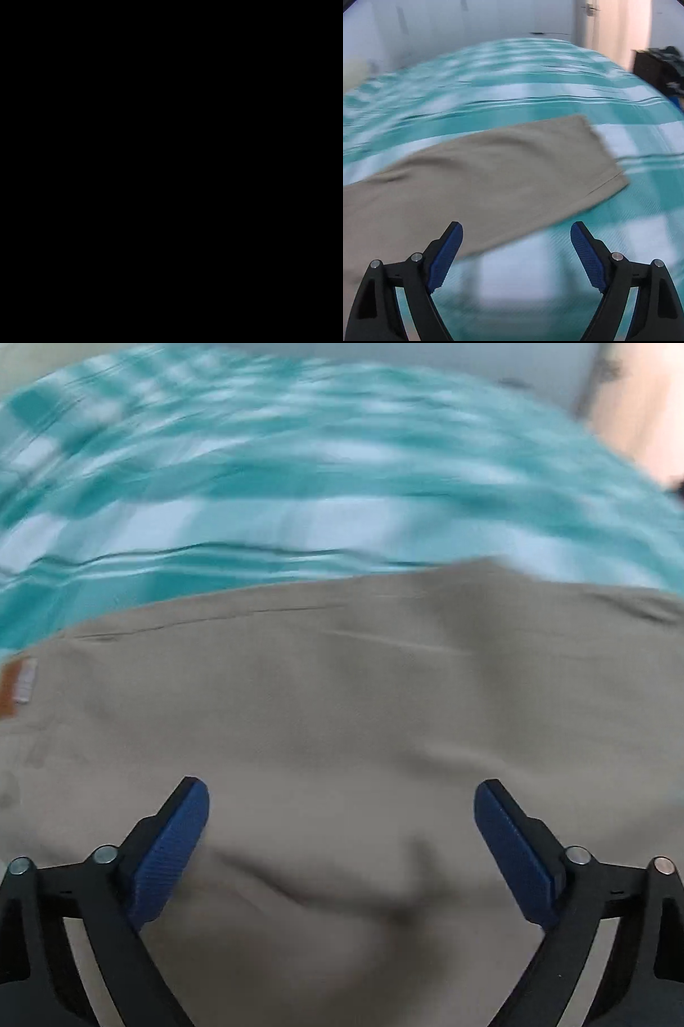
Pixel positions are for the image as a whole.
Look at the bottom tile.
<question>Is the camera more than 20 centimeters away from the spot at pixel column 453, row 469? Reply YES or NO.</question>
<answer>YES</answer>
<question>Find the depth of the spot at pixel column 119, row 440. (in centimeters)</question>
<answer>35</answer>
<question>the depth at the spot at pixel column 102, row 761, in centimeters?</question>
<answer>13</answer>
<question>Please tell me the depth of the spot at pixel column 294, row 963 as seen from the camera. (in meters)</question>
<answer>0.10</answer>
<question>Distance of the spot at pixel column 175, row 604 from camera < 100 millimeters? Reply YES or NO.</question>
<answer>NO</answer>
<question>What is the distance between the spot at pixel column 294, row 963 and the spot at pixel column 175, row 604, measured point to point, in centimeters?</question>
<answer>21</answer>
